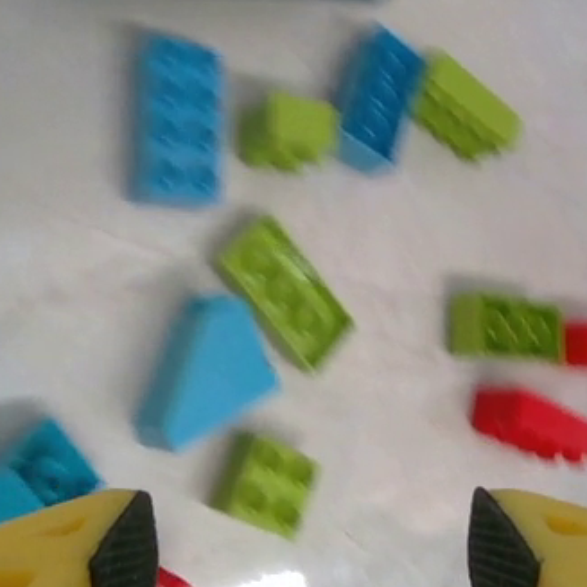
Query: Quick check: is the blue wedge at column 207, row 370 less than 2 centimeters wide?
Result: No
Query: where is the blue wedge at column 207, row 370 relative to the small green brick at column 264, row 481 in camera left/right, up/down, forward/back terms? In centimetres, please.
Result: 1.9 centimeters to the left / 4.5 centimeters up / 2.0 centimeters back
